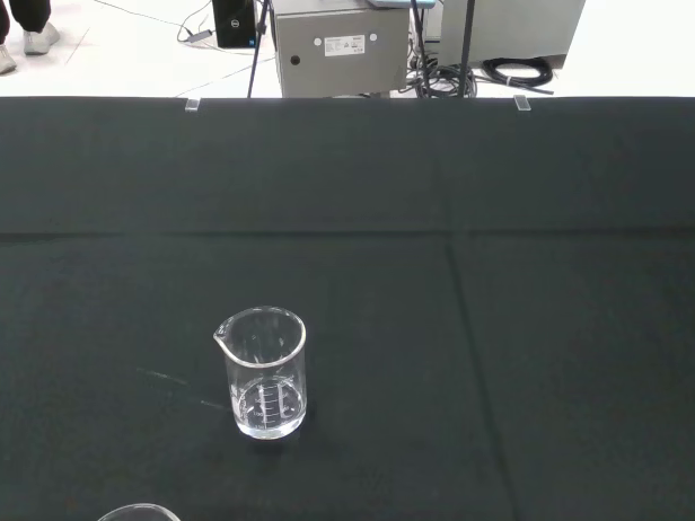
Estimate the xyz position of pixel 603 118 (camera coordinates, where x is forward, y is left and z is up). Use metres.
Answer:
(1.023, -0.378, 0.210)

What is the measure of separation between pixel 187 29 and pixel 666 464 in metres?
2.80

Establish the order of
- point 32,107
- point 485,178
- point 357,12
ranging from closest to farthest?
point 485,178, point 32,107, point 357,12

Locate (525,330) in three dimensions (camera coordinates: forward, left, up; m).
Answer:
(0.689, -0.178, -0.071)

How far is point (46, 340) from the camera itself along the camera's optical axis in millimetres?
672

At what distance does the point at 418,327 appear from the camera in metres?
0.69

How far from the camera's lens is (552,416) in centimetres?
61.0

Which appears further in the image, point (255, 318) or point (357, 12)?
point (357, 12)

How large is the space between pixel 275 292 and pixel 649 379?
37.4 cm

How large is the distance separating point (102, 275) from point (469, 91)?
190.7 centimetres

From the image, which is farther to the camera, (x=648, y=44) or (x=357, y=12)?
(x=648, y=44)

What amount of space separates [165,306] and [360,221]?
25.0 centimetres

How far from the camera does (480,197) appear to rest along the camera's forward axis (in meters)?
0.86

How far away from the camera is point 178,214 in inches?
32.62

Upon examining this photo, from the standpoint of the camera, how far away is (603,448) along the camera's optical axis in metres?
0.59

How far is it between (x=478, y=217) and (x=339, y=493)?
0.41 metres

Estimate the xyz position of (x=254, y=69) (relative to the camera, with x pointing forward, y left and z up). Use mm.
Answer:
(2383, 319, 658)

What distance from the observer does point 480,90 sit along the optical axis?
2.44 m

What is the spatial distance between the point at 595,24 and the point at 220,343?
8.993 ft

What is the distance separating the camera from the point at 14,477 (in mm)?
559

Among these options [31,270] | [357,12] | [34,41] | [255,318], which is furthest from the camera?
[34,41]

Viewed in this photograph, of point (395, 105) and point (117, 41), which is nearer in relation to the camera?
point (395, 105)

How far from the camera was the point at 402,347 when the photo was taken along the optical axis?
67.0cm
